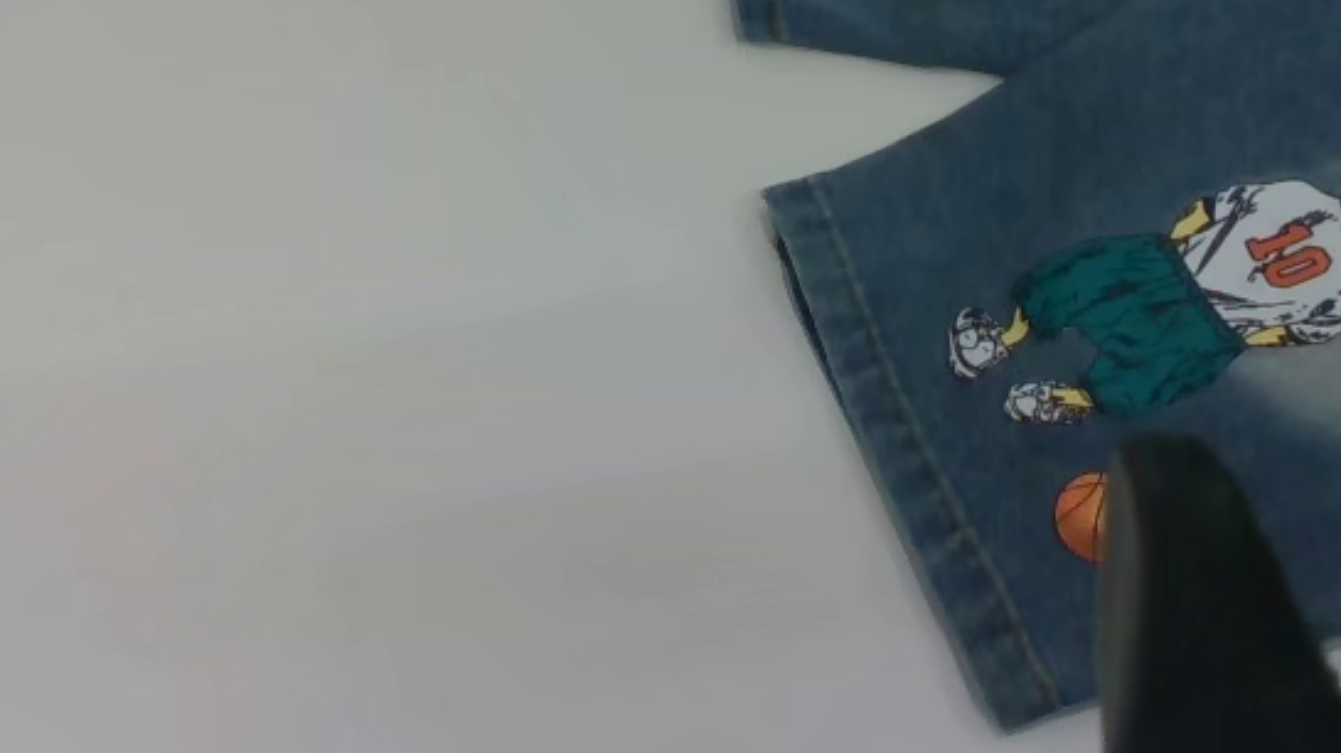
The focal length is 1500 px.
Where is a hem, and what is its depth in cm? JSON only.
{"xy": [965, 584], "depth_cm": 44.3}
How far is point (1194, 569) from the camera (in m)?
0.102
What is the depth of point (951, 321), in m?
0.497
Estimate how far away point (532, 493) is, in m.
0.460
